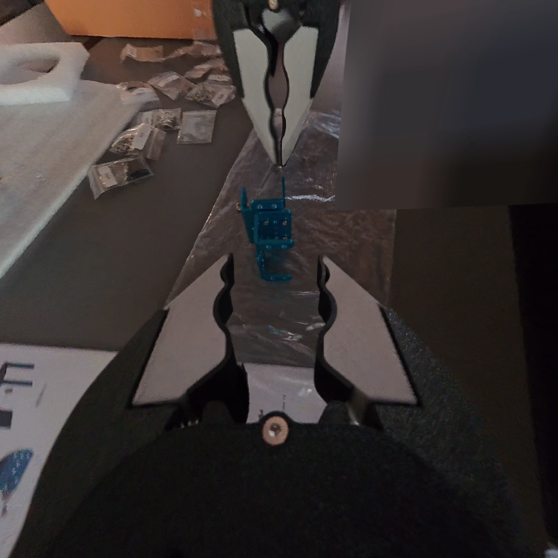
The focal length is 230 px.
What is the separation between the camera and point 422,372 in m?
0.068

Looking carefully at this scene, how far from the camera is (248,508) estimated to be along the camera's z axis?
41mm

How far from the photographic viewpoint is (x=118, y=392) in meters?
0.063

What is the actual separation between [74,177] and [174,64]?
230mm

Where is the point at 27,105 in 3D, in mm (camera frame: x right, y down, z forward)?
(-307, -211, 285)

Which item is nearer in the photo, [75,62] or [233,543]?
[233,543]

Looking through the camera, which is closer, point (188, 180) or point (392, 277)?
point (392, 277)

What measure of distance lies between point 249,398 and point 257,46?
0.858 feet

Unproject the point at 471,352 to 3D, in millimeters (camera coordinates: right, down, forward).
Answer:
(147, 56, 178)

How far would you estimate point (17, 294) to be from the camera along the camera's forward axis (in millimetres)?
194

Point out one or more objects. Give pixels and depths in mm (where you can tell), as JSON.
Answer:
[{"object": "orange box", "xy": [130, 18], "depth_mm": 341}, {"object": "printed paper sheet", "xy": [39, 407], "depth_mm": 160}, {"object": "clear plastic sheet", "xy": [347, 241]}, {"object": "blue metal bracket assembly", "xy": [268, 235]}]

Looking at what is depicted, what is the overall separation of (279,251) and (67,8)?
0.491 m

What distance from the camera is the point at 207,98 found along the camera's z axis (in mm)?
300

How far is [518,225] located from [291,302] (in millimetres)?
229

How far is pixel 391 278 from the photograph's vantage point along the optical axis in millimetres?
202

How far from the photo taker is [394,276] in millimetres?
203

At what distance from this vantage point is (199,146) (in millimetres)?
266

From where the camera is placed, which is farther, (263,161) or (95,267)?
(263,161)
